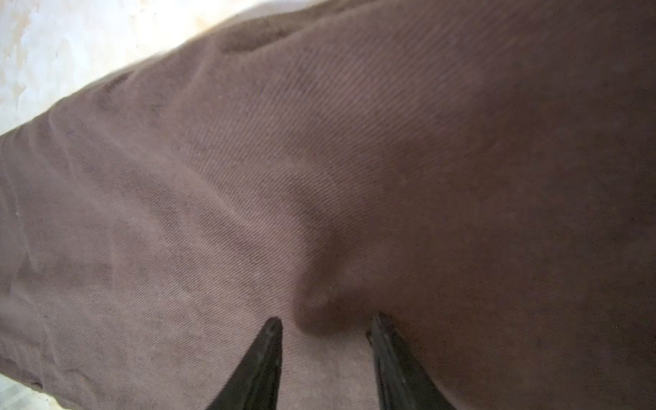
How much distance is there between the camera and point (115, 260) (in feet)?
0.496

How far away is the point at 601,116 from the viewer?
0.067m

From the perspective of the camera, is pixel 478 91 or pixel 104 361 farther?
pixel 104 361

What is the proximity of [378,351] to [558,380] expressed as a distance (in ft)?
0.185

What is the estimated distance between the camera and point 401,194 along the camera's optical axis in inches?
3.42

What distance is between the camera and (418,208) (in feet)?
0.284

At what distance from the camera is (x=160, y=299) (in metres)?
0.138

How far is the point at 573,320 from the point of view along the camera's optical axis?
2.99 inches

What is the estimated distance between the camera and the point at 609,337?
0.241ft

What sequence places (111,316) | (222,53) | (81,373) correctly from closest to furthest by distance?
(222,53) → (111,316) → (81,373)

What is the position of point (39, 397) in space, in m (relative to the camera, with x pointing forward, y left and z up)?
(0.255, 0.308, -0.192)

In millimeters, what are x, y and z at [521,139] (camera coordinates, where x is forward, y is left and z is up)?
(73, -58, 18)

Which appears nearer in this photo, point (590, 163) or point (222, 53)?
point (590, 163)

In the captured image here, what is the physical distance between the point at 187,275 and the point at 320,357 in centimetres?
7.7

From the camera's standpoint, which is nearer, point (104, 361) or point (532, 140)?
point (532, 140)

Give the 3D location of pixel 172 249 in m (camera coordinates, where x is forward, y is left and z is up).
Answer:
(0.126, 0.082, -0.022)

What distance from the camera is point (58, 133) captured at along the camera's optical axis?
5.91 inches

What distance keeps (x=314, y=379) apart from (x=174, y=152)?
115 millimetres

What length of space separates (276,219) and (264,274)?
27 mm

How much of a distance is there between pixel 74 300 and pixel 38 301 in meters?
0.060

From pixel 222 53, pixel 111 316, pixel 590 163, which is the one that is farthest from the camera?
pixel 111 316

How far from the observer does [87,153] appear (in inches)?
5.57

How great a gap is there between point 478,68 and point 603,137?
37 millimetres
